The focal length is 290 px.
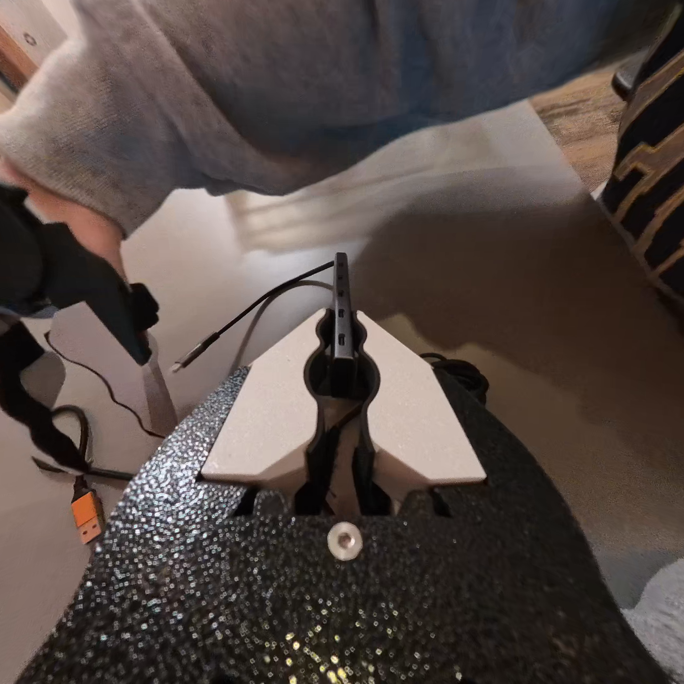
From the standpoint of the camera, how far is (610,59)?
0.183 metres

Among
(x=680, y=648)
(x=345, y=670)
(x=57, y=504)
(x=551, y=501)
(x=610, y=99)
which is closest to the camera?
(x=345, y=670)

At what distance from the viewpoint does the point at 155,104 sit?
0.144 meters

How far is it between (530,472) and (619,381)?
0.159m

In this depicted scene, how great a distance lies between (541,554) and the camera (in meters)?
0.052

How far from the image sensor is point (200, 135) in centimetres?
15.6

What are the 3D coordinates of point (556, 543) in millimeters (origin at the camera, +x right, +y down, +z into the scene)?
(40, 37, 53)

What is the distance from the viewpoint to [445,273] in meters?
0.230

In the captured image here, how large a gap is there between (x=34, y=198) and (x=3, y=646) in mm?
264

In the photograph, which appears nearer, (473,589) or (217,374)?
(473,589)

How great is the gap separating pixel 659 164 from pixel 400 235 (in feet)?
0.531

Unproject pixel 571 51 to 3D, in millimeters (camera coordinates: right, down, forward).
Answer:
(134, -170, 168)

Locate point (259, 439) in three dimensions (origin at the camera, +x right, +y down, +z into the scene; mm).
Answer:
(-21, 24, 72)

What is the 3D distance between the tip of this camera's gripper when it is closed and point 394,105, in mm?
137

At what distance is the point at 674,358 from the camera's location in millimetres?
168

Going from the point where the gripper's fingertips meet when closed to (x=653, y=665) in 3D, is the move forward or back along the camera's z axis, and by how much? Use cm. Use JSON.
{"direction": "back", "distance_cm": 11.1}

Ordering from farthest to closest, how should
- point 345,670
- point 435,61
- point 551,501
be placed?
1. point 435,61
2. point 551,501
3. point 345,670

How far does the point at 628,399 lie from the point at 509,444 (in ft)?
0.501

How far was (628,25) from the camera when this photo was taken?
164 mm

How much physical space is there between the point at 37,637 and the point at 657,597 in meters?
0.331

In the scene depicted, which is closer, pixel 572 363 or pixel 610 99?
pixel 572 363

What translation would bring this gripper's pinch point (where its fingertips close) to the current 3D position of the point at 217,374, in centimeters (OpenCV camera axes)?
(-10.1, 4.2, 8.1)

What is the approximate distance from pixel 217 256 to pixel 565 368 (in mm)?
316

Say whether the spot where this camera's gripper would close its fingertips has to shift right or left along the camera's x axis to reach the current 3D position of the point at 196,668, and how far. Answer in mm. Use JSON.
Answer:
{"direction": "left", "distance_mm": 19}

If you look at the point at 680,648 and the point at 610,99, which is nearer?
the point at 680,648

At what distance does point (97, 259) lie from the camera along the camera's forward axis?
0.133 m

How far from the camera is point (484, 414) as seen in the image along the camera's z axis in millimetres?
79
